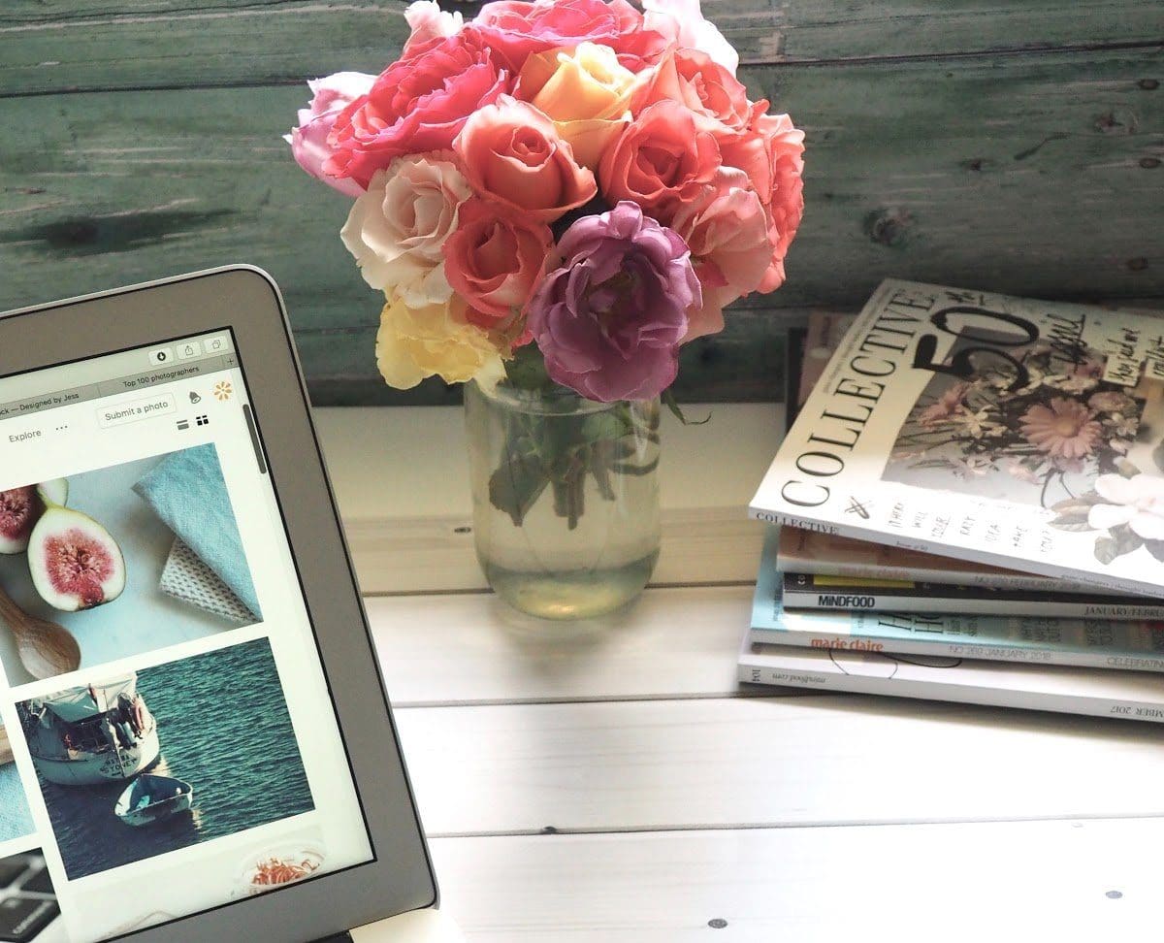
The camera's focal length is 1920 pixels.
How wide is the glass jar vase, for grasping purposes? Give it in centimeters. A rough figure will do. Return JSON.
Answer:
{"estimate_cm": 9}
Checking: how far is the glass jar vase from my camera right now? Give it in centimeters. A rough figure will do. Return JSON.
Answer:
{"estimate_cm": 95}
